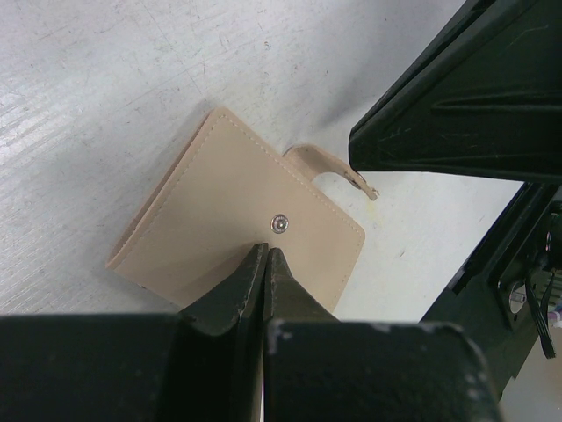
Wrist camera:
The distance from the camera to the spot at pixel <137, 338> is 0.032 m.
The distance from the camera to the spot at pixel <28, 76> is 0.114 m.
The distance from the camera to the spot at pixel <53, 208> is 0.122 m.
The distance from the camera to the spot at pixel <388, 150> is 0.127 m.
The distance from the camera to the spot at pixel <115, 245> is 0.133 m.
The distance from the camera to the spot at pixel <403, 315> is 0.234 m.
